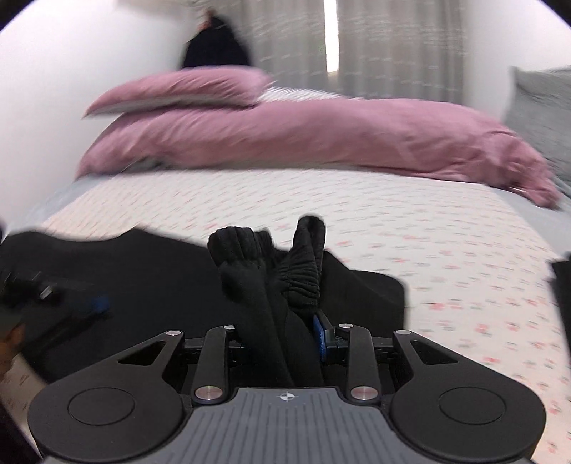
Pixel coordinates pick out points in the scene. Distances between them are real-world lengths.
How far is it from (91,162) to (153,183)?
1.324 feet

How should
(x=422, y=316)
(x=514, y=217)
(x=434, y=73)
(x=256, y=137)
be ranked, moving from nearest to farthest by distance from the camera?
(x=422, y=316) < (x=514, y=217) < (x=256, y=137) < (x=434, y=73)

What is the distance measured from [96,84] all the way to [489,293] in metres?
2.05

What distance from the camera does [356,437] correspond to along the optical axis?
4.1 cm

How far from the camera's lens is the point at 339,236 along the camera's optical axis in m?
0.38

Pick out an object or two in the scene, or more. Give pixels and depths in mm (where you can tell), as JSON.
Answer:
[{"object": "black soft-fabric pants", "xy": [161, 282]}, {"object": "crumpled mauve duvet", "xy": [321, 139], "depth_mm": 627}]

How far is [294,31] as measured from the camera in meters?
1.73

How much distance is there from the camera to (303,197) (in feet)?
1.69

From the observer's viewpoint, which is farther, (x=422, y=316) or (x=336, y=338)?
(x=422, y=316)

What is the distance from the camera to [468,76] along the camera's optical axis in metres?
1.51

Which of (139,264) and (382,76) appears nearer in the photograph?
(139,264)

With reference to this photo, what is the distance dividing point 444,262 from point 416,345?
0.29m

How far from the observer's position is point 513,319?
22.0cm

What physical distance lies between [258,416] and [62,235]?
65.4 cm

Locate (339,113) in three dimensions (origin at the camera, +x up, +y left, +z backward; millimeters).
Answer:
(360, -131, -620)

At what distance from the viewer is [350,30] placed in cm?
161.9

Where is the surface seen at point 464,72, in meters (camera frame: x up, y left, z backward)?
(1.522, -1.490, -1.507)

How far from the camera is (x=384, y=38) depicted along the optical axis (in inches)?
62.33
